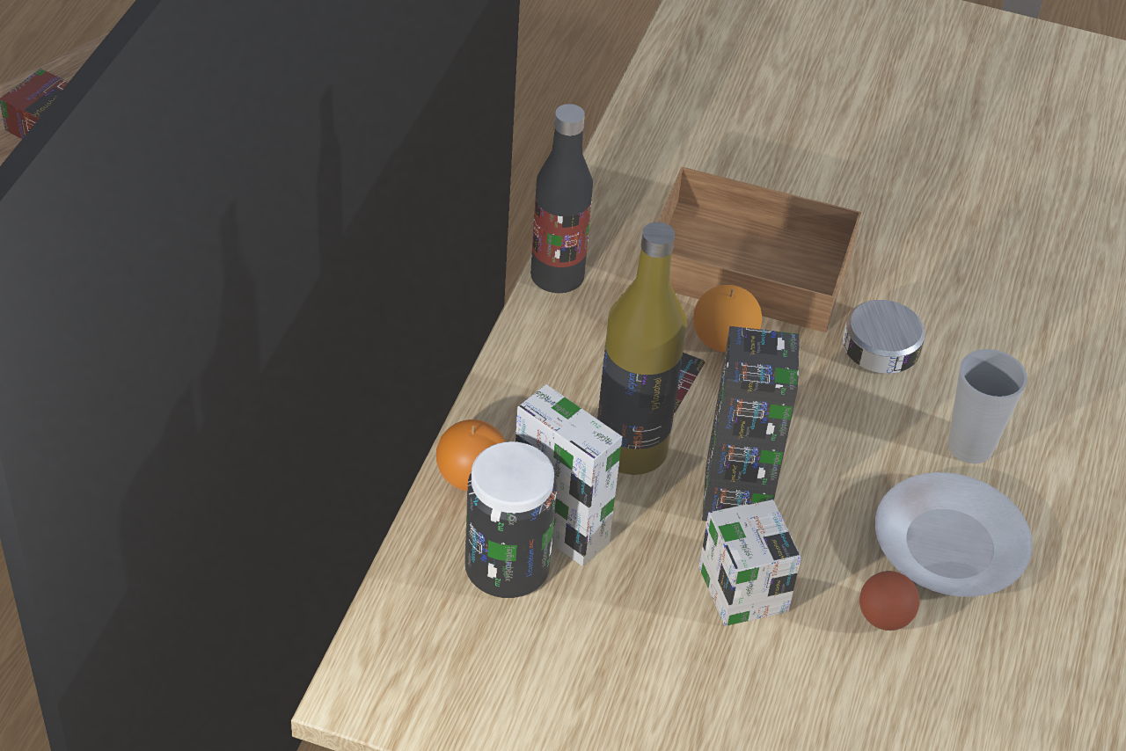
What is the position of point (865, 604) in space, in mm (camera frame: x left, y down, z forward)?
(-286, 217, 1908)

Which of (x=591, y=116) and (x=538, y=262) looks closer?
(x=538, y=262)

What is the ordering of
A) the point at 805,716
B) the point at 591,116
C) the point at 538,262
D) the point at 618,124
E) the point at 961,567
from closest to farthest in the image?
the point at 805,716 → the point at 961,567 → the point at 538,262 → the point at 618,124 → the point at 591,116

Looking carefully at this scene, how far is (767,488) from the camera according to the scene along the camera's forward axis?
6.440ft

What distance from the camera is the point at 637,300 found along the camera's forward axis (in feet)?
6.213

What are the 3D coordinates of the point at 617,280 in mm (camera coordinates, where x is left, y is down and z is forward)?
(-61, -106, 2235)

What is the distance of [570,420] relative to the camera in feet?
6.150

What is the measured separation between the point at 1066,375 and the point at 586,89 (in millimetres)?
1848

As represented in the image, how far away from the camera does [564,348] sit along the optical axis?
85.01 inches

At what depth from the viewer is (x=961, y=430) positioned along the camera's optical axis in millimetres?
2052

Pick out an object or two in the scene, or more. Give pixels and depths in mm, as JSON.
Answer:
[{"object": "ball", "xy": [889, 601], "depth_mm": 1893}]

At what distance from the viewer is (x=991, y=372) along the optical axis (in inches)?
80.87

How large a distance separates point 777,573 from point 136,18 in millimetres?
764

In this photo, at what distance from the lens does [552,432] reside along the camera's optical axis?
6.122ft

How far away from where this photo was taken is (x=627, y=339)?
191.0 centimetres

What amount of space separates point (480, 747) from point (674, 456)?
400mm

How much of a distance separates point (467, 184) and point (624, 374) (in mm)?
995

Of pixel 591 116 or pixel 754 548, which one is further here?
pixel 591 116
